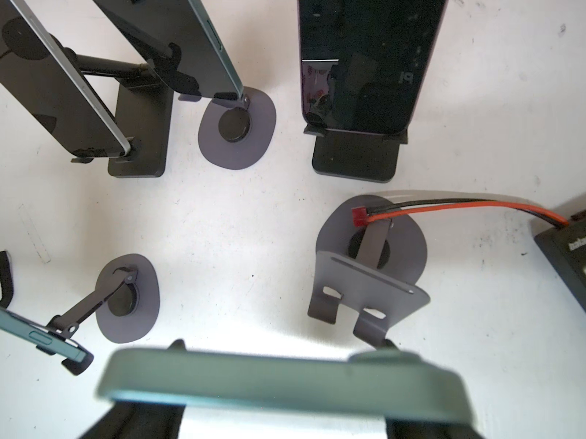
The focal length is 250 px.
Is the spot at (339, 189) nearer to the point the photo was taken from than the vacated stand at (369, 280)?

no

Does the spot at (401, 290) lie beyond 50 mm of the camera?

yes

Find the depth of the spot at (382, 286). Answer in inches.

about 5.1 in

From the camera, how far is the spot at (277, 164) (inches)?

about 9.2 in

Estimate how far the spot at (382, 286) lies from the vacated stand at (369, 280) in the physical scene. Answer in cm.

about 0.7 cm

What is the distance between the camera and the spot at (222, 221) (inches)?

about 9.4 in

